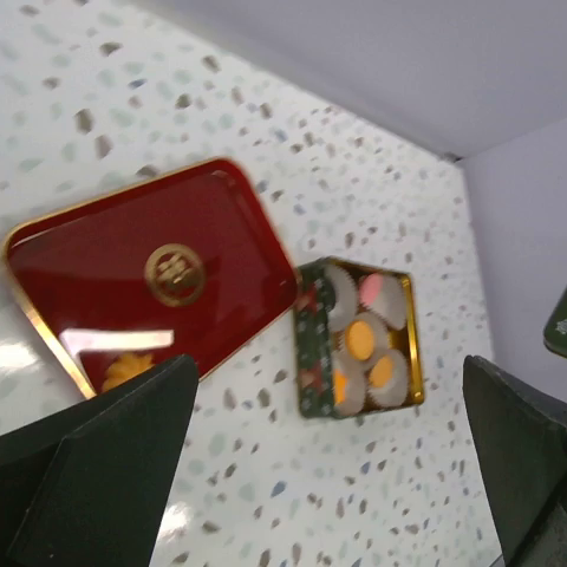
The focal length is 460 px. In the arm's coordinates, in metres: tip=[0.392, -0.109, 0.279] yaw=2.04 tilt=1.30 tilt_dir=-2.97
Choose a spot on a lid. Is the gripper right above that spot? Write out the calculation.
Lid: at (162, 268)
Where the gripper would land: (54, 404)
Error right in the picture ≈ 0.062 m
Error up in the picture ≈ 0.120 m
Picture right, in the arm's axes = (cos(yaw), sin(yaw)) = (cos(2.04), sin(2.04)) = (-0.452, 0.892)
Picture up, in the arm's axes = (-sin(yaw), cos(yaw)) = (-0.892, -0.452)
Move = error right * picture right + error up * picture up = 0.062 * (-0.452, 0.892) + 0.120 * (-0.892, -0.452) = (-0.135, 0.001) m
Goal = tip + move = (0.392, -0.109) + (-0.135, 0.001) = (0.257, -0.108) m
Length of the move = sqrt((-0.135)^2 + 0.001^2) = 0.135 m
Lined up (within 0.02 m)? 0.135 >= 0.02, so no
